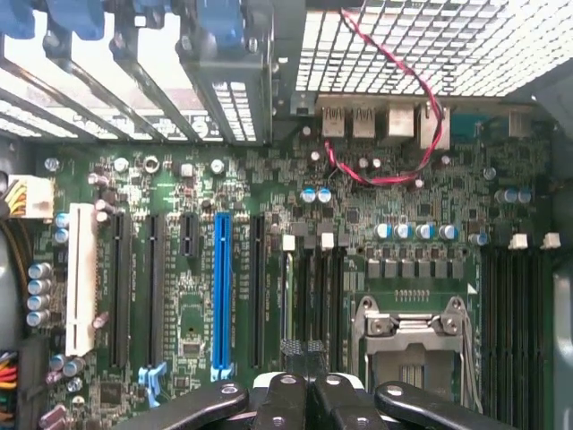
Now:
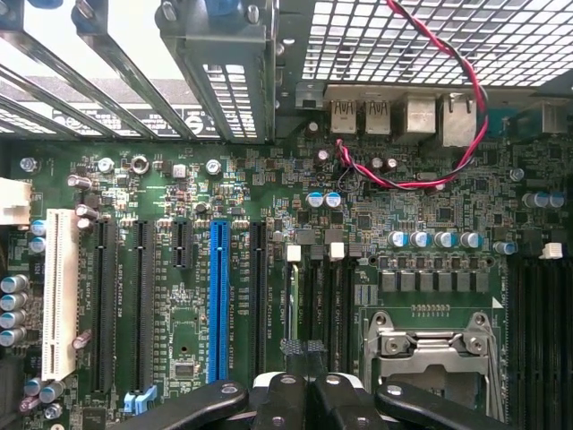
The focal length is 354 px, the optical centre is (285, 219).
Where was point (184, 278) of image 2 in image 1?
[191, 266]
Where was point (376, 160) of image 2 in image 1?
[362, 161]
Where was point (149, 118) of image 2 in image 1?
[159, 123]
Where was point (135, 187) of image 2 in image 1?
[147, 185]
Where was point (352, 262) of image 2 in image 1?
[341, 251]
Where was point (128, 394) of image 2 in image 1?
[141, 368]
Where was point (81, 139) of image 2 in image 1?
[98, 142]
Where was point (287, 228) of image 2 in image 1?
[283, 222]
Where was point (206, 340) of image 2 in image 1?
[210, 322]
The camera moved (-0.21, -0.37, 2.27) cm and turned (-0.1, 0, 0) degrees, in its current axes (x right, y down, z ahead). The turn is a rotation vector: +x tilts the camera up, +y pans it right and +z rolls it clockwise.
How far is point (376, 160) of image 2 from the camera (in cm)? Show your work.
In image 1: (362, 161)
Lens distortion: small
Corrected for the turn = (362, 161) rotated by (0.1, 0, 0) degrees = (362, 160)
Shift in x = 362 − 376 = -14 px
Pixels from centre = 362 − 285 = 77 px
Depth = (focal length × move right − pixels from centre × move ahead) / shift = (354 × (-0.21) − 77 × 2.27) / (-14) = (-74.34 − 174.79) / (-14) = -249.13 / (-14) = 17.8 cm
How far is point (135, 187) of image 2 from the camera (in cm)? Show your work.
In image 1: (147, 185)
Lens distortion: small
Corrected for the turn = (147, 185) rotated by (0.1, 0, 0) degrees = (147, 184)
Shift in x = 147 − 135 = 12 px
Pixels from centre = 147 − 285 = -138 px
Depth = (focal length × move right − pixels from centre × move ahead) / shift = (354 × (-0.21) − (-138) × 2.27) / 12 = (-74.34 − (-313.26)) / 12 = 238.92 / 12 = 19.9 cm
